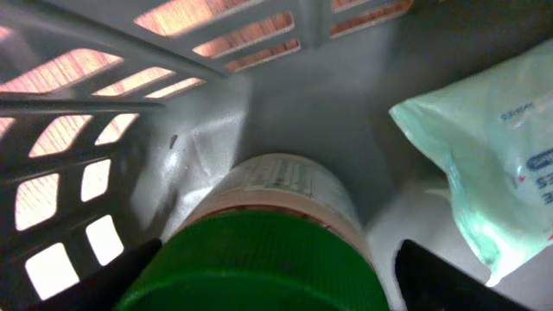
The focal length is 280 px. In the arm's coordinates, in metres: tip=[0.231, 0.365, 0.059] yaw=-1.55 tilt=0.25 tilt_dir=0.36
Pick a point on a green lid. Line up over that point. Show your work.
Green lid: pixel (254, 259)
Spot straight below the gripper: (283, 210)
Offset right in the image ≈ -0.002 m
Offset up in the image ≈ 0.020 m (as if seen from straight overhead; perspective puts the point's pixel below the landing spot)
Image right, in the arm's axes = (cos(yaw), sin(yaw)) = (cos(-1.55), sin(-1.55)) = (0.021, -1.000)
Image up, in the arm's axes = (-sin(yaw), cos(yaw)) = (1.000, 0.021)
Move = offset right × image right + offset up × image up = -0.002 × (0.021, -1.000) + 0.020 × (1.000, 0.021) = (0.020, 0.002) m
Goal = tip + move = (0.231, 0.365) + (0.020, 0.002) = (0.251, 0.367) m
Distance to move = √(0.020² + 0.002²) = 0.02010 m
Lined up before the move (within 0.02 m)? 0.02010 ≥ 0.02, so no
